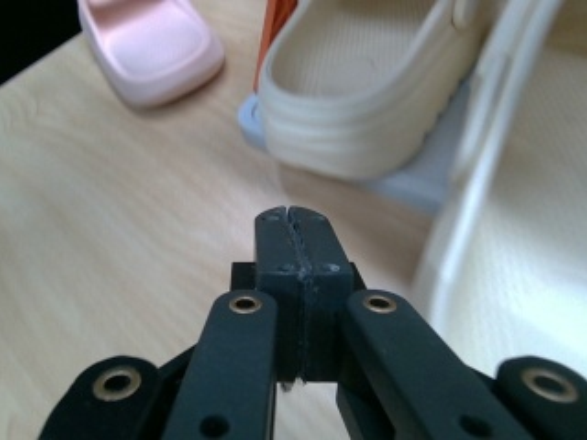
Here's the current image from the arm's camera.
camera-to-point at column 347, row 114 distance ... 17.1 cm
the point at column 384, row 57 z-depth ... 21.1 cm
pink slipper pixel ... column 147, row 43
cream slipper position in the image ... column 364, row 101
